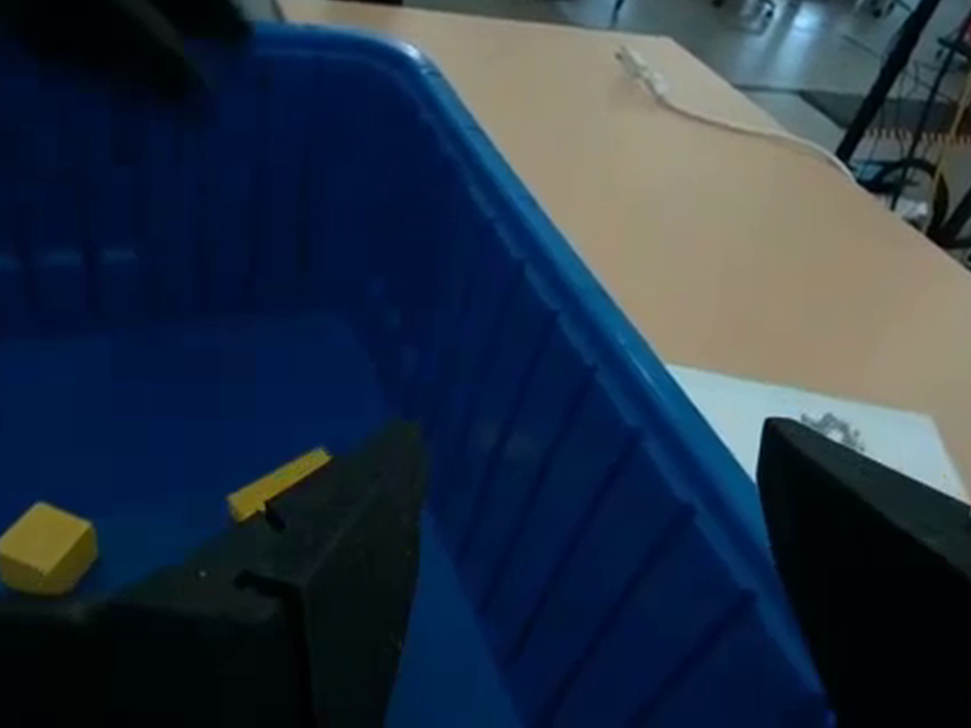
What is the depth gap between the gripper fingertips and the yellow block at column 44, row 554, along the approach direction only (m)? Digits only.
0.182
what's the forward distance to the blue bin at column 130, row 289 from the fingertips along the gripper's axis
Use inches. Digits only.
13.8
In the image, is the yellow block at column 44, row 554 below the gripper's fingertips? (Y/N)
Y.
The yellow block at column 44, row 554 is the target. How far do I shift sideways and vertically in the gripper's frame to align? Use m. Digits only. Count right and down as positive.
-0.231, 0.164
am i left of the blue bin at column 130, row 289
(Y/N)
N.
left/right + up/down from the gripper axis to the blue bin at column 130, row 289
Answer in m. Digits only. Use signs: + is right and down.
-0.260, 0.090
